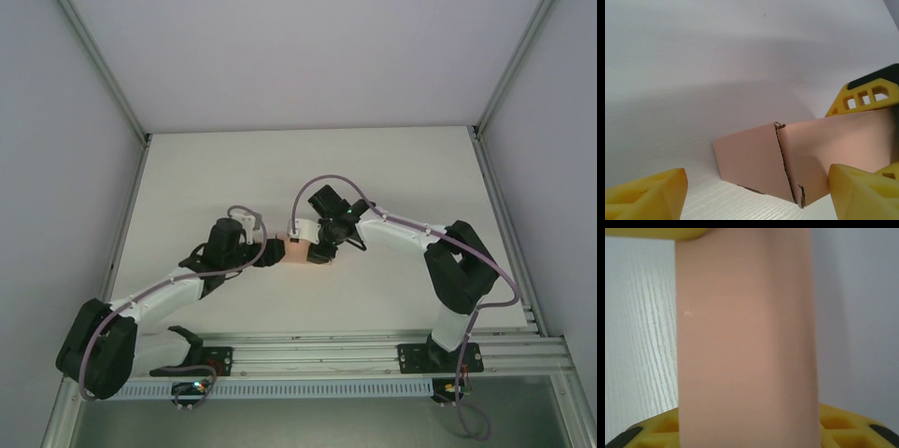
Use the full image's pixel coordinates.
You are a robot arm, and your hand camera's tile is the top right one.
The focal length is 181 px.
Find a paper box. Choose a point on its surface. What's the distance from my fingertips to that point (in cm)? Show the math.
Where the fingertips would meet: pixel (754, 176), depth: about 9.3 cm
Paper box: pixel (752, 160), depth: about 11.4 cm
Forward = object depth - fingertip depth = 11.4 - 9.3 = 2.1 cm
Right of the fingertips: about -0.1 cm
Down from the fingertips: about -0.2 cm
Straight-line distance = sqrt(forward^2 + right^2 + down^2) = sqrt(2.1^2 + (-0.1)^2 + (-0.2)^2) = 2.1 cm
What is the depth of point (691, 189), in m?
0.15
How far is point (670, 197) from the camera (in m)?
0.08
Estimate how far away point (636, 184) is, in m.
0.07
